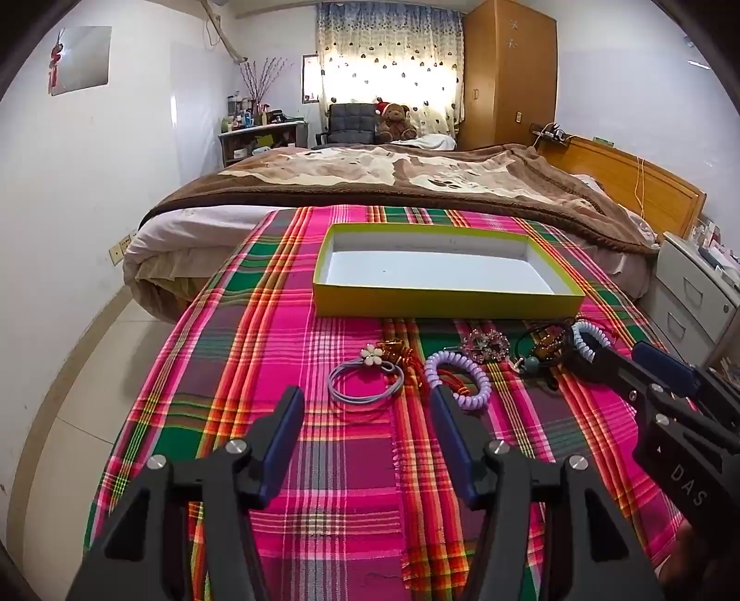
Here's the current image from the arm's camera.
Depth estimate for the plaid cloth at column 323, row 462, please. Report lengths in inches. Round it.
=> 6 in.
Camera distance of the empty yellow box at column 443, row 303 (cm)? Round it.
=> 24 cm.
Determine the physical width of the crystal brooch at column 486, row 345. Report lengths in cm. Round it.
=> 3 cm.
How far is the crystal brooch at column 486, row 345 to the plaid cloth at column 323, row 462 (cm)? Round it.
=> 16 cm.
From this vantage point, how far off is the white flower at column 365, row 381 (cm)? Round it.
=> 20 cm.
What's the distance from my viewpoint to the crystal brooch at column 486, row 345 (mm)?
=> 221 mm.
